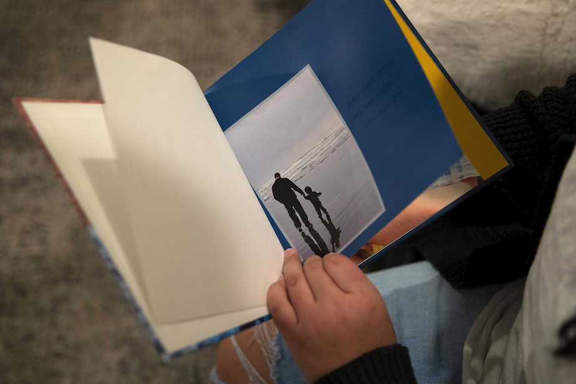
Checking: how far is the book page at (x=182, y=191) from my camera right now, in cm?

42.8 cm, roughly.

How far does pixel (x=416, y=126) lie from the point of view of this shot, in cm?

Estimated at 42.3 cm.

Give me the range from the camera to pixel (x=250, y=67). Answer in cm.

Close to 49.6 cm.

Under 90 cm from the camera, pixel (x=531, y=136)? (Y/N)

Y.

Estimate the distance between the camera and pixel (x=350, y=211). Answer in cm.

Around 45.9 cm.

What's the straight distance from pixel (x=250, y=67) over to the book page at (x=182, y=191), in cm?

14.2 cm

Pixel (x=531, y=136) to pixel (x=416, y=126), how far, in cm?

Close to 18.1 cm.

